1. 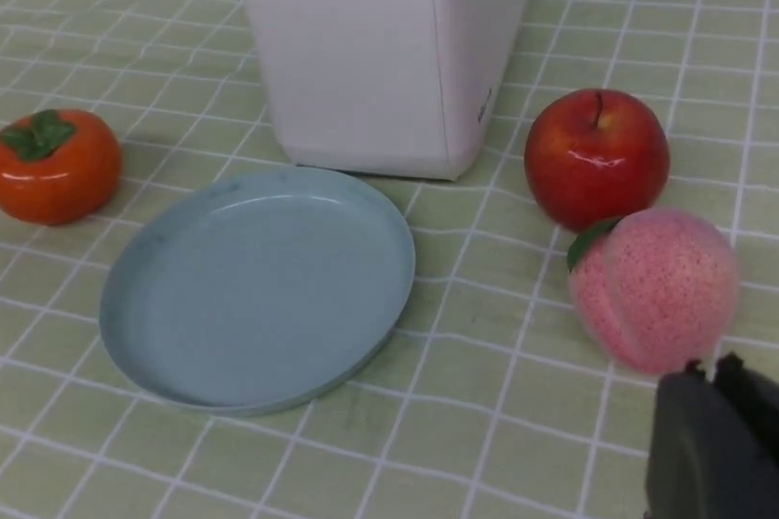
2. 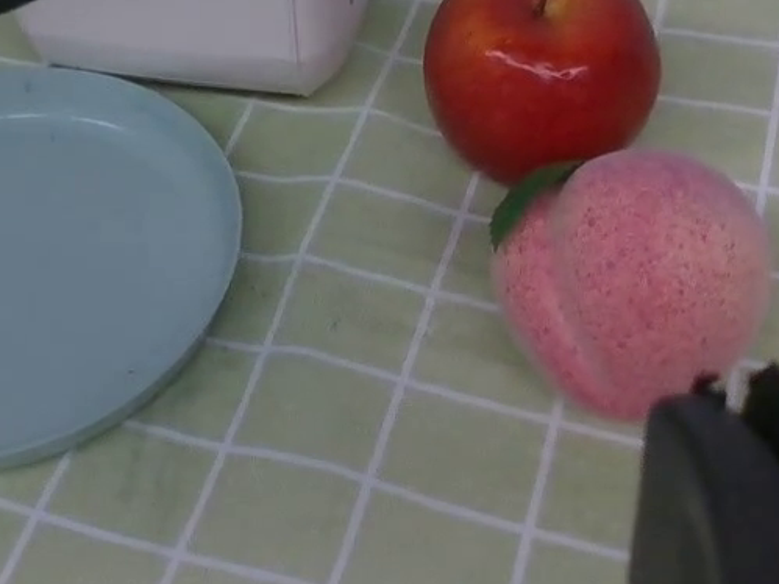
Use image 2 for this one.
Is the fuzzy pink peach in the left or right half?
right
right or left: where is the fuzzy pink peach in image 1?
right
